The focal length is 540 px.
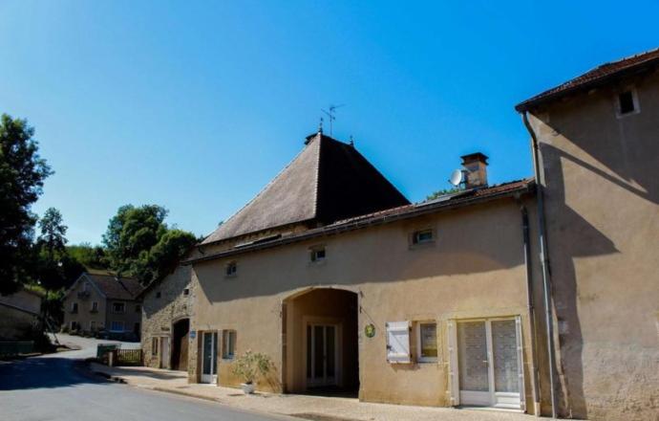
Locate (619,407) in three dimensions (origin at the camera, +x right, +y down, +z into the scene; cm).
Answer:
(494, 334, 925)

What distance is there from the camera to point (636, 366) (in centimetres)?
918

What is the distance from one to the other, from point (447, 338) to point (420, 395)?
1468mm

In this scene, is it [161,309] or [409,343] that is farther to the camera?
[161,309]

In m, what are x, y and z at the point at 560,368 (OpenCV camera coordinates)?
(4.27, 2.93, 10.06)

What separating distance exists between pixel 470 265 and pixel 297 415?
4913mm

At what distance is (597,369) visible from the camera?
379 inches

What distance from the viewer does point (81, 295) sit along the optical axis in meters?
61.8

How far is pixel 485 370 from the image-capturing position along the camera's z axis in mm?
11266

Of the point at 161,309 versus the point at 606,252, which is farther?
the point at 161,309

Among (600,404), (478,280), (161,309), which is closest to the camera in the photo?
(600,404)

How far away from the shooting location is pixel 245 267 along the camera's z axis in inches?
707

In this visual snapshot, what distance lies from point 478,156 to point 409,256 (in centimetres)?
336

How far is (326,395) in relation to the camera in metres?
14.8

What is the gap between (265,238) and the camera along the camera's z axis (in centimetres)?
1870

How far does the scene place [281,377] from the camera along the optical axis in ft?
51.6

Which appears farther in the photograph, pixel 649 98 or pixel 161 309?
pixel 161 309

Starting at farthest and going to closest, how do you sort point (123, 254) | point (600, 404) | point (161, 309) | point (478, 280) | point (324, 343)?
point (123, 254) → point (161, 309) → point (324, 343) → point (478, 280) → point (600, 404)

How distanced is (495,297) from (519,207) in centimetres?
191

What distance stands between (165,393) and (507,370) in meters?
10.6

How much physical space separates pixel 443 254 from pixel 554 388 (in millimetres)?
3557

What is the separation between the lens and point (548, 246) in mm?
10602

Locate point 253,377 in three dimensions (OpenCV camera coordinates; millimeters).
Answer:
(-2318, 5088, 16578)
